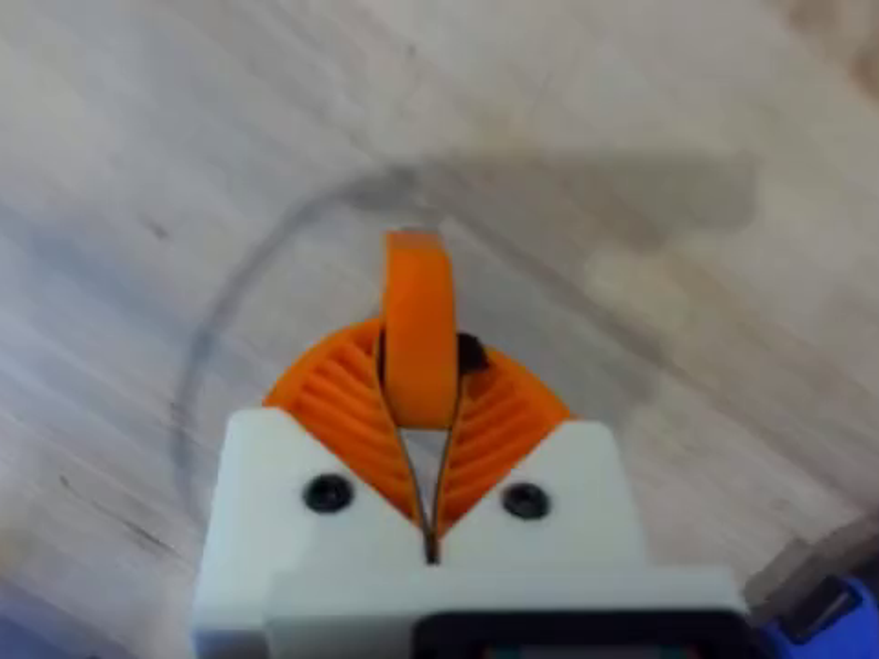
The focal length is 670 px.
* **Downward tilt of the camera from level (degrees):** 76
